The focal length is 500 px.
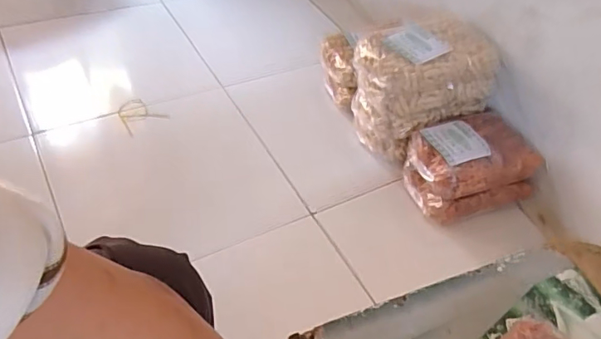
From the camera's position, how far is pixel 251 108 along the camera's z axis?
3.973 ft

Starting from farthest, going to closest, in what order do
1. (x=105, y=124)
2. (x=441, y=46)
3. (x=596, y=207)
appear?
1. (x=105, y=124)
2. (x=441, y=46)
3. (x=596, y=207)

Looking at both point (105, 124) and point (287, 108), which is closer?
point (105, 124)

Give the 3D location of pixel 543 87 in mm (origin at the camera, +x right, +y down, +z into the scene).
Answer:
(433, -146, 893)

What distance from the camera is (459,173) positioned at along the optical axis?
86.3 cm

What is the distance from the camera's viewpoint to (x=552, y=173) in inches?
35.40

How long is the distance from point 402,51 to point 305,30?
2.288ft

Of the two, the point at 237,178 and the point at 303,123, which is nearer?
the point at 237,178

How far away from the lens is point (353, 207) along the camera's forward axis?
957mm

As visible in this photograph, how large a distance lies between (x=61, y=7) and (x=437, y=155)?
3.647 ft

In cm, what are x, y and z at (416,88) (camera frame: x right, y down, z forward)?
(20.5, -14.4, 88.9)

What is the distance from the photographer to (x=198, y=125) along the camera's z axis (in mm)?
1070

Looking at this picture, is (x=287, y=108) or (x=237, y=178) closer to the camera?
(x=237, y=178)

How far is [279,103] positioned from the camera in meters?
1.204

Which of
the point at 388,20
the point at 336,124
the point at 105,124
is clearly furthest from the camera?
the point at 388,20

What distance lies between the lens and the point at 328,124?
1.210 metres

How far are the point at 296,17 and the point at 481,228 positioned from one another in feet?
2.947

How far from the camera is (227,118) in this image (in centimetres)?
108.7

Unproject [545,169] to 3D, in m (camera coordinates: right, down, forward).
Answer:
(0.445, -0.001, 0.909)

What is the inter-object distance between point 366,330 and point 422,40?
573 mm

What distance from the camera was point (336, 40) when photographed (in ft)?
3.748

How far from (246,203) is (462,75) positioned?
489mm

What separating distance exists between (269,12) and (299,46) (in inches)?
5.39
